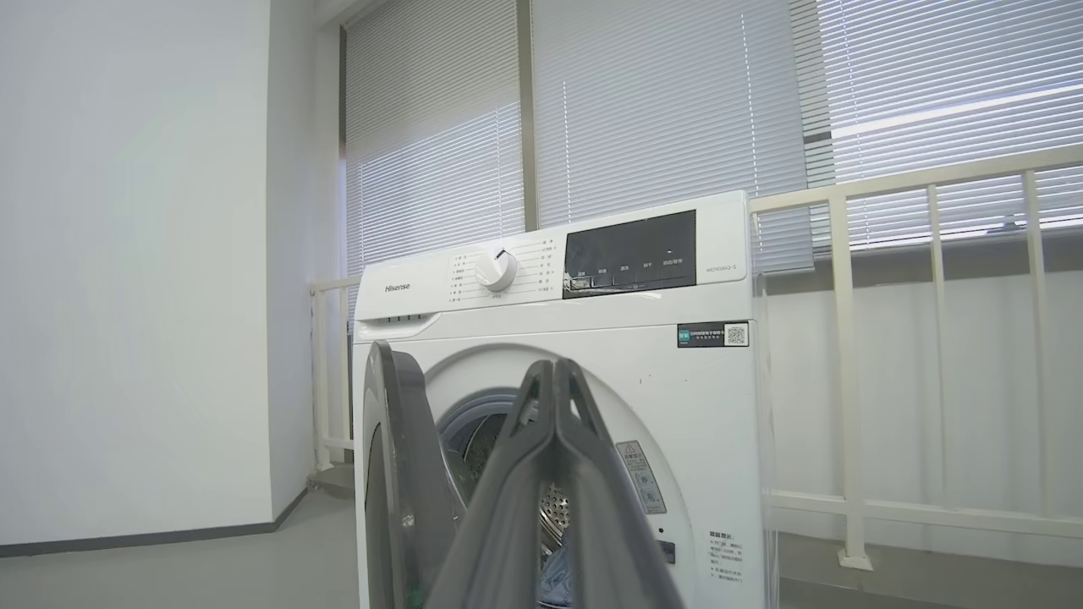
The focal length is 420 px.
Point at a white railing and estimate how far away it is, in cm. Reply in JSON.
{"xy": [859, 508], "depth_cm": 97.4}
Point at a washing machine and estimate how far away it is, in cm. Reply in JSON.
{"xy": [614, 293], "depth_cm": 42.8}
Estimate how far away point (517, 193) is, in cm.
141.3
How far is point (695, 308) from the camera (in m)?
0.39
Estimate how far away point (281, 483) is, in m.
1.62
